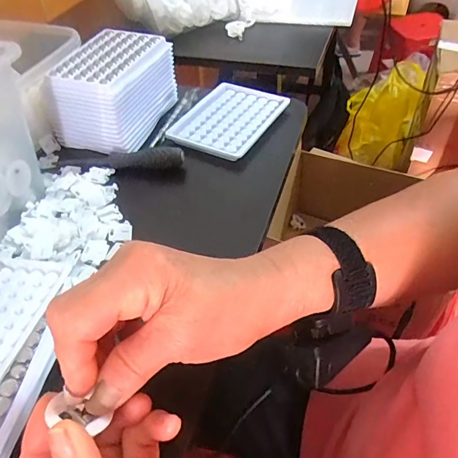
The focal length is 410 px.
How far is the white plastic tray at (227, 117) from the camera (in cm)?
48.4
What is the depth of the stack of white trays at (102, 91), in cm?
47.0
